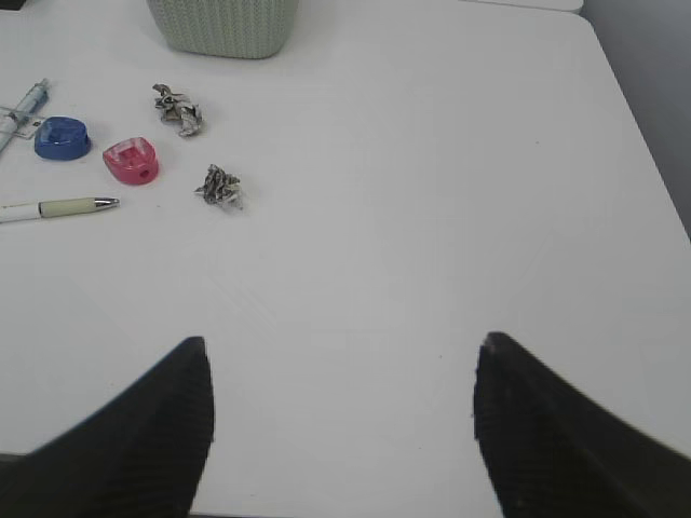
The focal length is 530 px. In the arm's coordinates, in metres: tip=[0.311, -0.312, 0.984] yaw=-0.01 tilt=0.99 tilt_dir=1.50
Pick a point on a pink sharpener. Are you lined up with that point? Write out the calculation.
Pink sharpener: at (131, 161)
Spot straight below the gripper: (297, 489)
Gap right in the image ≈ -0.143 m
Gap up in the image ≈ 0.244 m
Image right, in the arm's axes = (cos(yaw), sin(yaw)) = (cos(-0.01), sin(-0.01)) = (1.000, -0.010)
Image up, in the arm's axes = (-sin(yaw), cos(yaw)) = (0.010, 1.000)
Move = gap right × image right + gap up × image up = -0.143 × (1.000, -0.010) + 0.244 × (0.010, 1.000) = (-0.141, 0.245) m
Target = tip + move = (0.311, -0.312) + (-0.141, 0.245) = (0.170, -0.067) m
Distance to move = √((-0.141)² + 0.245²) = 0.283 m
Lined up (within 0.02 m)? 0.283 ≥ 0.02, so no
